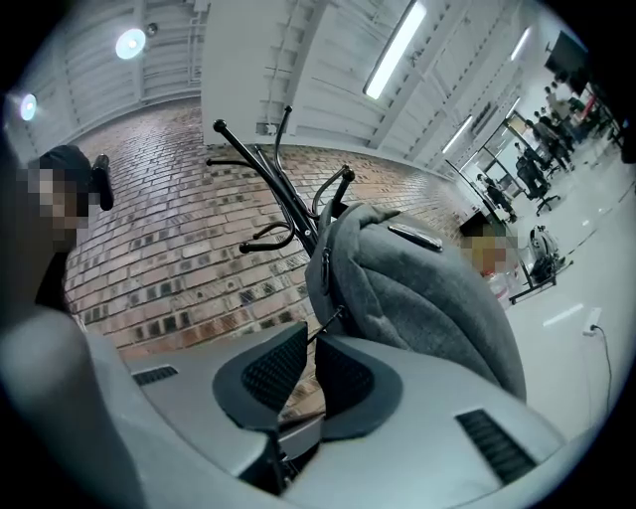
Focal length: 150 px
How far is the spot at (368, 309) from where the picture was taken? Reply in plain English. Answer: About 4.1 inches.
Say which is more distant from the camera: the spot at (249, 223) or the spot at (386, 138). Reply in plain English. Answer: The spot at (386, 138) is further.
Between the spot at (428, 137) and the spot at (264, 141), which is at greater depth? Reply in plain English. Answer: The spot at (428, 137) is farther.
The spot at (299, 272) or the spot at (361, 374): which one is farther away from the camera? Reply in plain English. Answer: That would be the spot at (299, 272).
